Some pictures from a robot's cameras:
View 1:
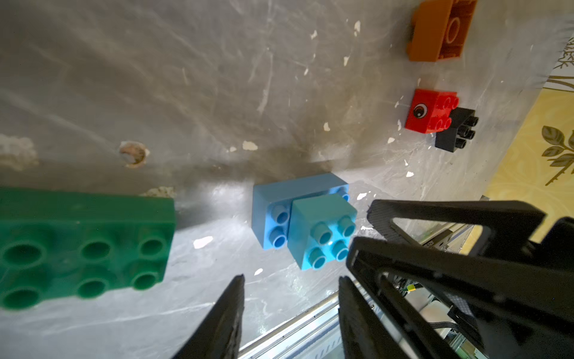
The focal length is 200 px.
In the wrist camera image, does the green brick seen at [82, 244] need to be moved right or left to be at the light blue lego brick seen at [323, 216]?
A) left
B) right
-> B
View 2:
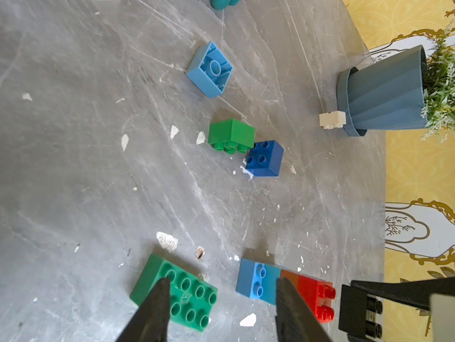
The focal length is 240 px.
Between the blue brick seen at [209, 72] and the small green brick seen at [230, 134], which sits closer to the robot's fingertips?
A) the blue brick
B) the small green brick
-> B
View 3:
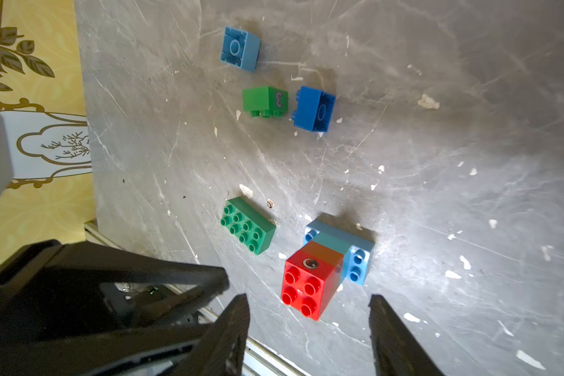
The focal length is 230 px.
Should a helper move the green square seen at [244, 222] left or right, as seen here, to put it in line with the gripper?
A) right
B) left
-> A
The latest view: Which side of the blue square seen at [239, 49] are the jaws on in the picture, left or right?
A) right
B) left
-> A
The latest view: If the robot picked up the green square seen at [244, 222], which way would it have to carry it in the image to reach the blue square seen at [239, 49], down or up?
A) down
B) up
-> B
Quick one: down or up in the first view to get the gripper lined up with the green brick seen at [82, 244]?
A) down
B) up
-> B
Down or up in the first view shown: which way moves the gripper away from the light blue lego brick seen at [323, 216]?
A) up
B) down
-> B
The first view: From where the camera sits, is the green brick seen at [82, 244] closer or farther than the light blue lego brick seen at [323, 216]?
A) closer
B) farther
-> A
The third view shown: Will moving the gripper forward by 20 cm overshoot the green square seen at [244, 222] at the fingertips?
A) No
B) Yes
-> B
